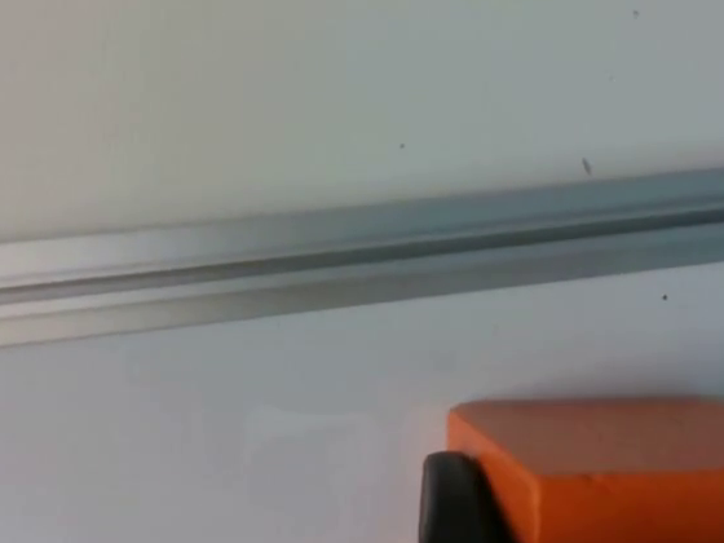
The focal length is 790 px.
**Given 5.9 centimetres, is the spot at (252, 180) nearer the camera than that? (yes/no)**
No

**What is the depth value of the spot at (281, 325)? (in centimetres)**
~14.3 centimetres

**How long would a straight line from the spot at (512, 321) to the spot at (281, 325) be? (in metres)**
~0.043 metres

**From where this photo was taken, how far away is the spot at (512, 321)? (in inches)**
~5.9 inches

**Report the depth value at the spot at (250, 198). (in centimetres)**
~14.4 centimetres

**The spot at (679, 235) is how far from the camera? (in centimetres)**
~15.4 centimetres

